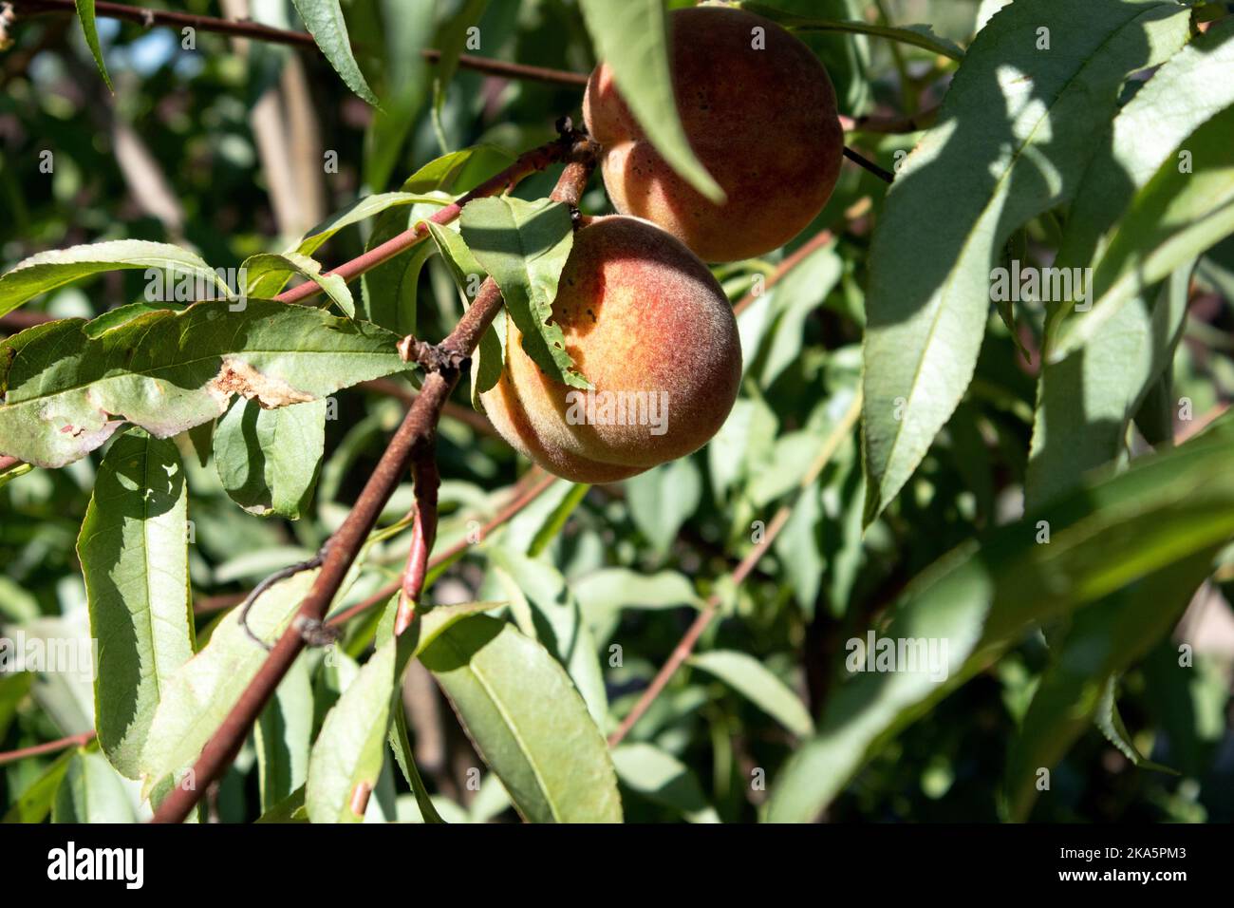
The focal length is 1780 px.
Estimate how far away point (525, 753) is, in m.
0.43
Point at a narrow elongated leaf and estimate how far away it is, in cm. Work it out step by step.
Pixel: (137, 588)
Edge pixels: (130, 776), (142, 432)
Size in the image = √((142 - 130)² + (776 - 432)²) = 344 px
True size ≈ 9.1 cm
Depth = focal length · true size / size in the image = 1780 · 9.1 / 344 = 47.1 cm
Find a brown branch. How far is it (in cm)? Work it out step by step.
Pixel: (370, 496)
Edge pixels: (177, 822), (572, 135)
Size in the image = √((572 - 177)² + (822 - 135)²) = 792 px
True size ≈ 17.9 cm
Depth = focal length · true size / size in the image = 1780 · 17.9 / 792 = 40.2 cm
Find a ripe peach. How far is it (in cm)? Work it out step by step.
Pixel: (625, 358)
Edge pixels: (558, 475), (689, 250)
Size in the image = √((689 - 558)² + (475 - 250)²) = 260 px
True size ≈ 6.6 cm
Depth = focal length · true size / size in the image = 1780 · 6.6 / 260 = 45.2 cm
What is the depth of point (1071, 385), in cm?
42.5
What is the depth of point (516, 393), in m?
0.46
